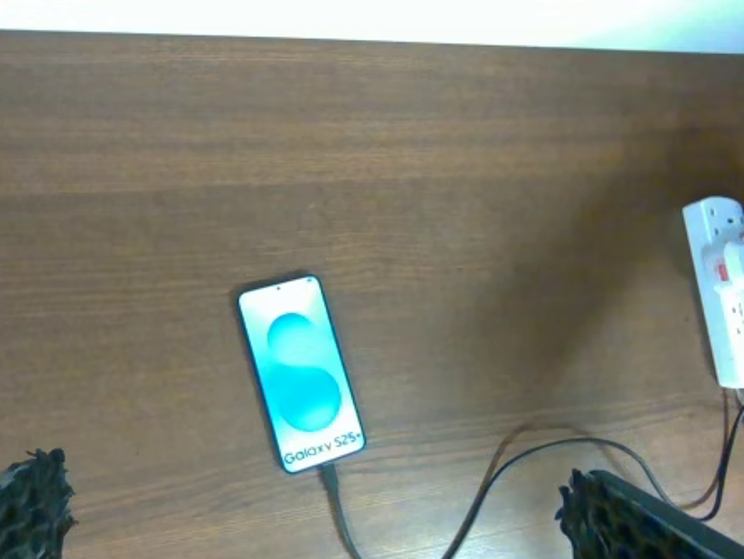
Query: lateral offset of the phone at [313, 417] from the end effector's fingertips. Measure in metres. Answer in a sentence.
Result: Centering the tool tip on the phone calls for a sideways translation of 0.011 metres left.
Query: After a 0.2 metres push forward along its pointing axis, is the end effector still shy of the phone? Answer yes or no.
Result: yes
